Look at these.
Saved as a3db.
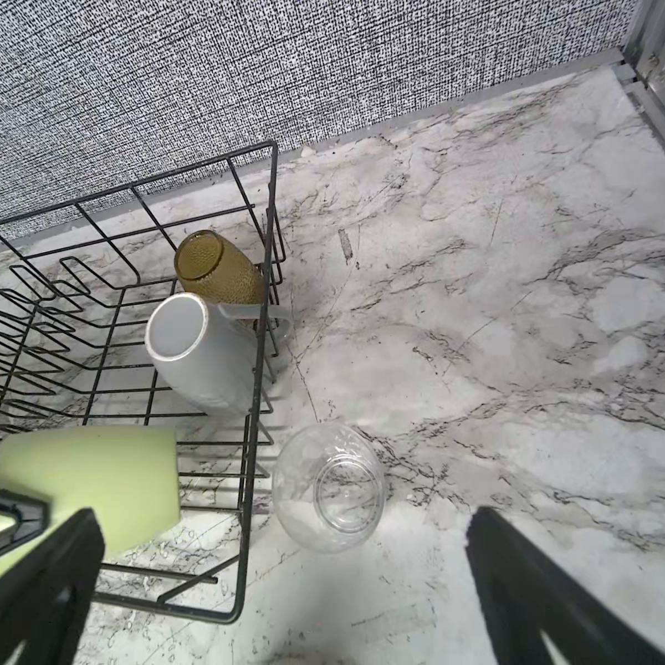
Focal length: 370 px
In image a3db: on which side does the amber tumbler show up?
left

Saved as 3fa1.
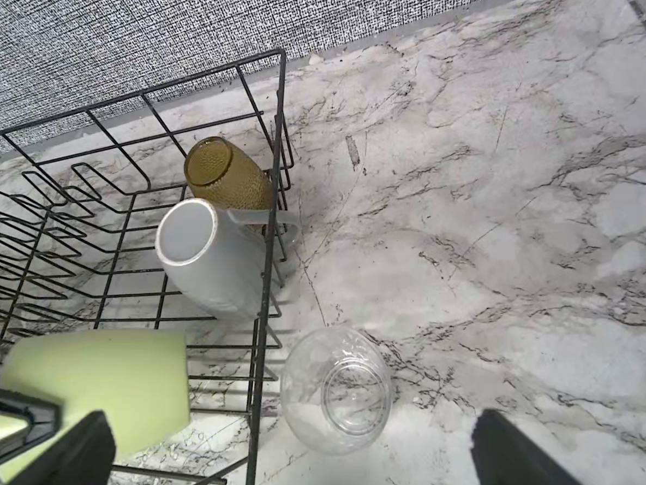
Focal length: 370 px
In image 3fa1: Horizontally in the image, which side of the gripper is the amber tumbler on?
left

